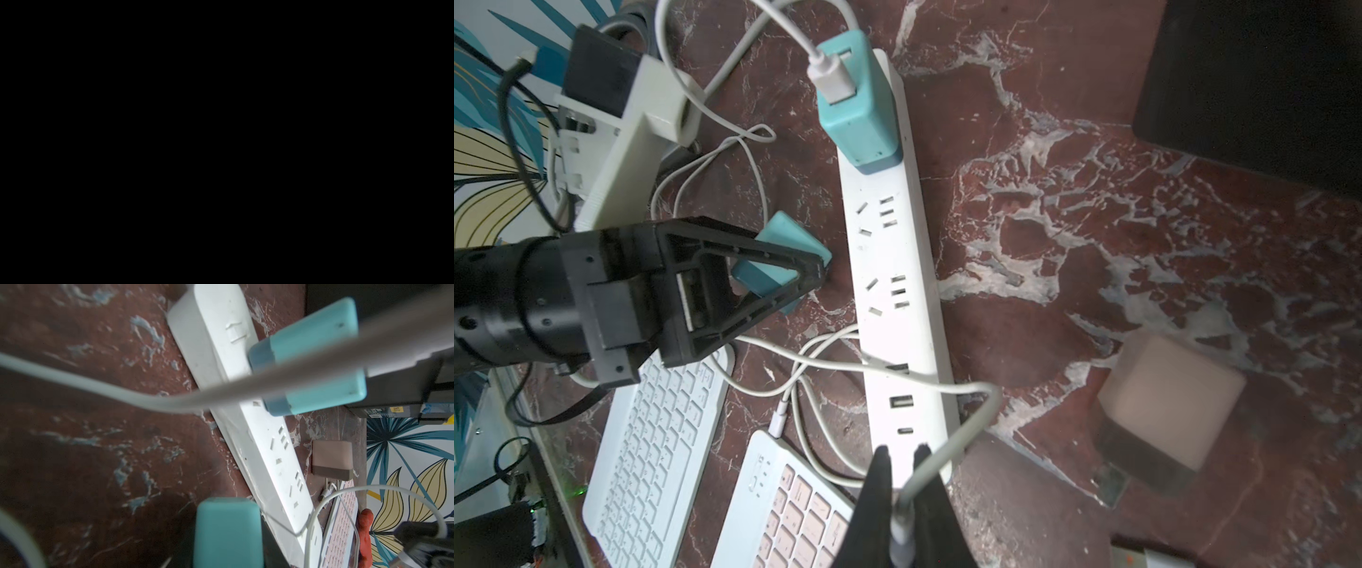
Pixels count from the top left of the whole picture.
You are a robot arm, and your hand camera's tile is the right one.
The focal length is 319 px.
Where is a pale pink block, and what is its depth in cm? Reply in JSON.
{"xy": [1166, 403], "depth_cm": 10.2}
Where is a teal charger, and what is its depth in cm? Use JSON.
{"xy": [859, 123], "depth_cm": 13.6}
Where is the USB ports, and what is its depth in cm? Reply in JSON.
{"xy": [901, 401], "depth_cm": 15.9}
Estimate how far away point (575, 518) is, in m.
0.358
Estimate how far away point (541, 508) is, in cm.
36.9
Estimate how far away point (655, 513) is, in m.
0.282
